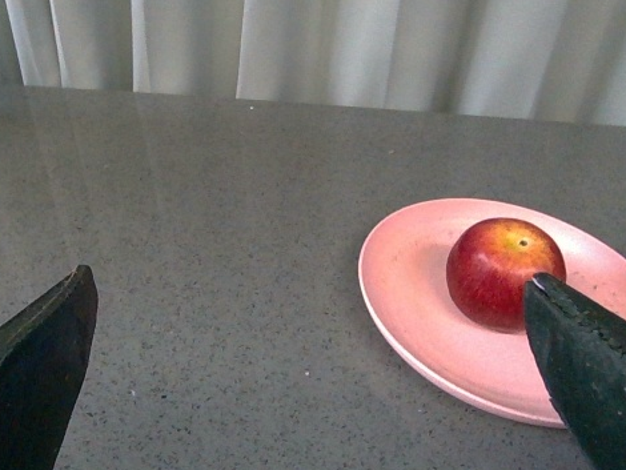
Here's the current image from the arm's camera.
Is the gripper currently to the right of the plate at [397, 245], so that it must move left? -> no
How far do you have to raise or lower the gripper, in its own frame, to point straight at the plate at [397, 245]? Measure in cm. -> down by 21.6 cm
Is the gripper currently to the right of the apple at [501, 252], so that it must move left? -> no
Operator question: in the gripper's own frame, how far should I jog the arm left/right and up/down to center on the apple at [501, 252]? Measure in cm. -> right by 16.1 cm, then down by 15.8 cm
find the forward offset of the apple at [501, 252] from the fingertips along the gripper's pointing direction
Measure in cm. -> 21.2 cm
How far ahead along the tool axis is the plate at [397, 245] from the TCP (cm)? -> 29.6 cm
